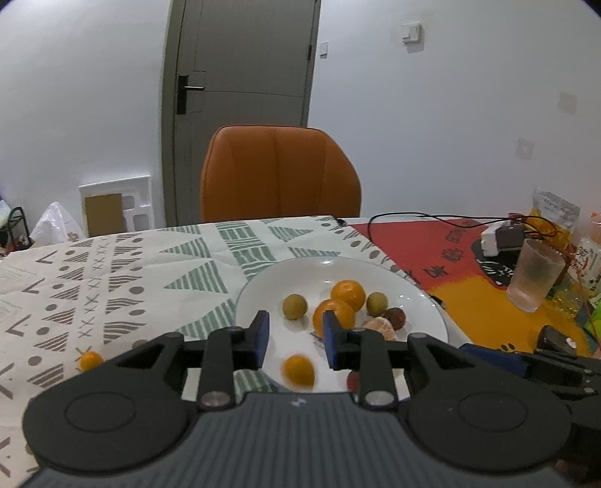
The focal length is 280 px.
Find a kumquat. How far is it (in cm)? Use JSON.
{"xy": [299, 371], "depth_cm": 20.5}
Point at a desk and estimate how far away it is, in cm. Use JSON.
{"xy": [113, 285], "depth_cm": 29.5}
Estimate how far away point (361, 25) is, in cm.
101.5
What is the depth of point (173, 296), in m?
0.30
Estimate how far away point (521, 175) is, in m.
0.58
